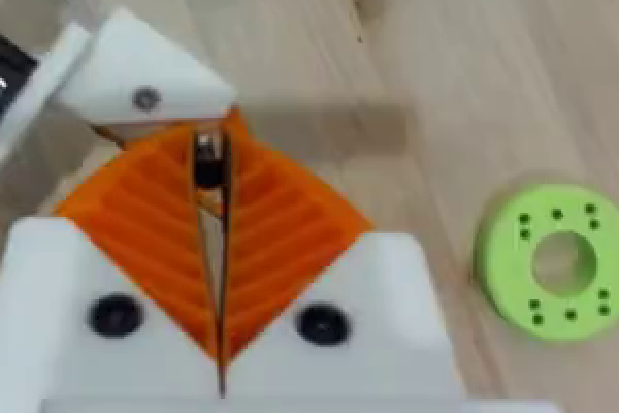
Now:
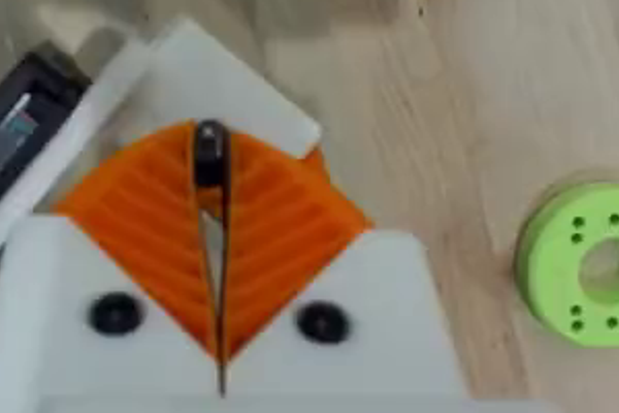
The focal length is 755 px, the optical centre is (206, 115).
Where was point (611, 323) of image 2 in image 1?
[570, 315]
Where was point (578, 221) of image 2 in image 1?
[525, 218]
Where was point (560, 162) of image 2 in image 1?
[502, 166]
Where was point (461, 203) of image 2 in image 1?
[416, 210]
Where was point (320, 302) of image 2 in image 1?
on the gripper
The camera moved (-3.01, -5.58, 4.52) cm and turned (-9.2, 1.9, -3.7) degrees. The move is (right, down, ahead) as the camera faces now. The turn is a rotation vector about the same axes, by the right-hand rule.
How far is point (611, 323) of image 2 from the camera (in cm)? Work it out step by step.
Same point in image 1: (570, 315)
Lens distortion: small
Without the rotation = (570, 315) rotated by (9.2, -1.9, 3.7) degrees = (520, 209)
Shift in y = 209 - 323 = -114 px
Pixels from centre = 209 - 115 = 94 px
Depth = (focal length × move down - pixels from centre × move ahead) / shift = (755 × (-5.58) - 94 × 4.52) / (-114) = (-4212.9 - 424.88) / (-114) = -4637.78 / (-114) = 40.7 cm
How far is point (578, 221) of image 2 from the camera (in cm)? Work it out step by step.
Same point in image 1: (525, 218)
Lens distortion: small
Without the rotation = (525, 218) rotated by (9.2, -1.9, 3.7) degrees = (489, 115)
Shift in y = 115 - 221 = -106 px
Pixels from centre = 115 - 115 = 0 px
Depth = (focal length × move down - pixels from centre × move ahead) / shift = (755 × (-5.58) - 0 × 4.52) / (-106) = (-4212.9 - 0) / (-106) = -4212.9 / (-106) = 39.7 cm
